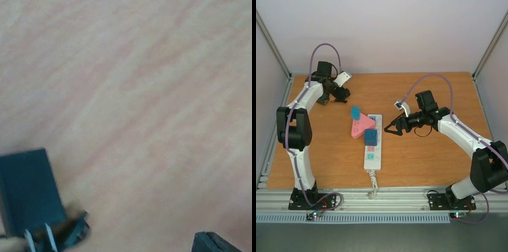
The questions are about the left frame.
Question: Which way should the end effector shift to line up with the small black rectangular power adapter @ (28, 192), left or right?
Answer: Left

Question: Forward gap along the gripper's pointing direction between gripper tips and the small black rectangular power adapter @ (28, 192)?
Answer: About 82 mm

